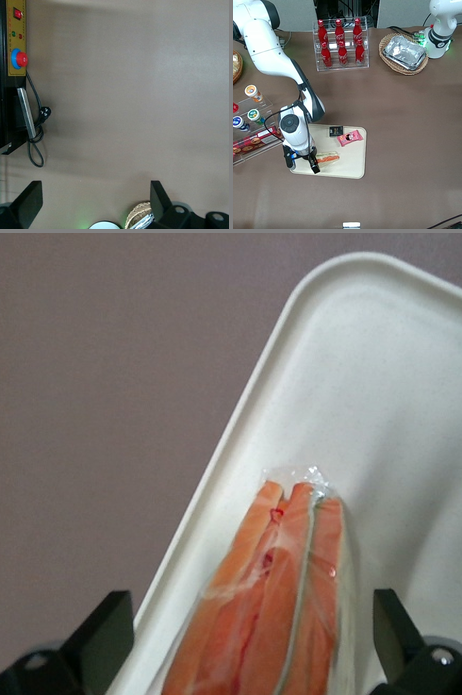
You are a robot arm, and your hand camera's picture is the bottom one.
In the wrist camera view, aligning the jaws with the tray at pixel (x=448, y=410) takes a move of 82mm right and 68mm up.
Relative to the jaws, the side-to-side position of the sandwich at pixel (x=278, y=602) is 9mm right.
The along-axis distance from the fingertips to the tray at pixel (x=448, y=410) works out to 32mm.
